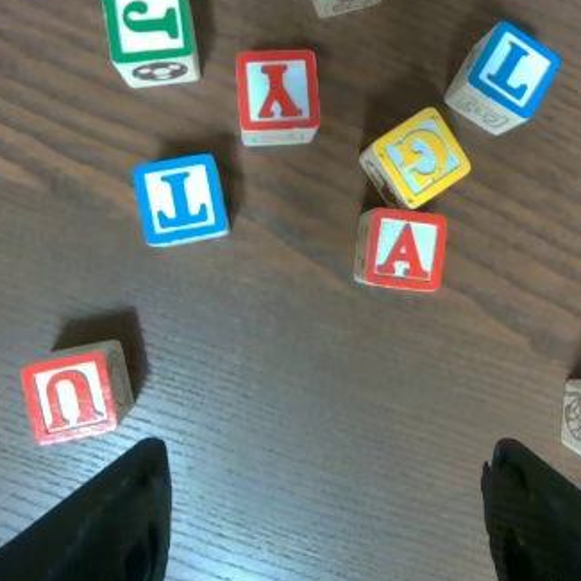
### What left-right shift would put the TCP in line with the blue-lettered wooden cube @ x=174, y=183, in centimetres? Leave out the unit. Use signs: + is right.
-5.5

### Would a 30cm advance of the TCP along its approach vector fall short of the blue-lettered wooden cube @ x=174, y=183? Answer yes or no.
No.

